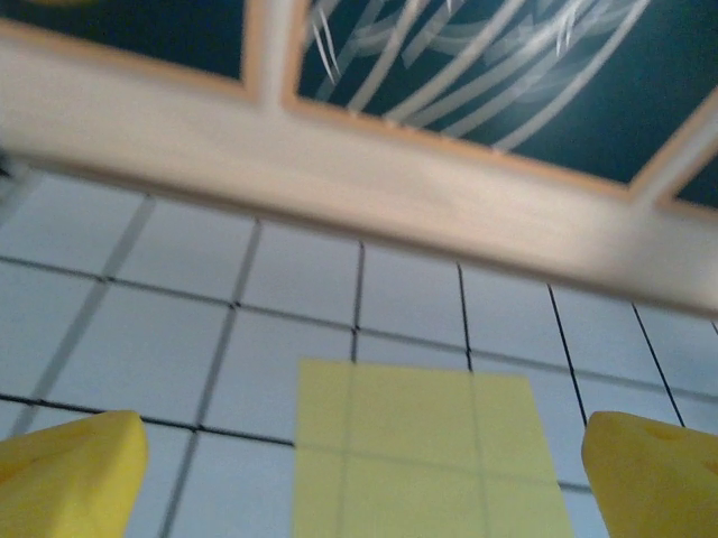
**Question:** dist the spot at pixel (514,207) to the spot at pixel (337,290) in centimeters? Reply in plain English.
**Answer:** distance from the spot at pixel (514,207) to the spot at pixel (337,290) is roughly 18.7 cm

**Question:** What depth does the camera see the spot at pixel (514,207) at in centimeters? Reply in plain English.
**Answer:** The camera sees the spot at pixel (514,207) at a depth of 42.2 cm.

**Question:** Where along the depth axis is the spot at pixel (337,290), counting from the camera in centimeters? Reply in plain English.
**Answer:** The spot at pixel (337,290) has a depth from the camera of 38.8 cm.

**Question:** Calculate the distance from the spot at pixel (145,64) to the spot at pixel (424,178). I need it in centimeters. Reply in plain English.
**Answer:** The distance separating the spot at pixel (145,64) and the spot at pixel (424,178) is roughly 24.8 cm.

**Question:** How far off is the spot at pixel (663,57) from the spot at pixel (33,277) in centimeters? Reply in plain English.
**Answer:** The real-world distance between the spot at pixel (33,277) and the spot at pixel (663,57) is approximately 49.0 cm.

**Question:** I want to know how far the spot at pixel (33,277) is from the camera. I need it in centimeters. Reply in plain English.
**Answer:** Relative to the camera, the spot at pixel (33,277) sits at a depth of 32.6 cm.

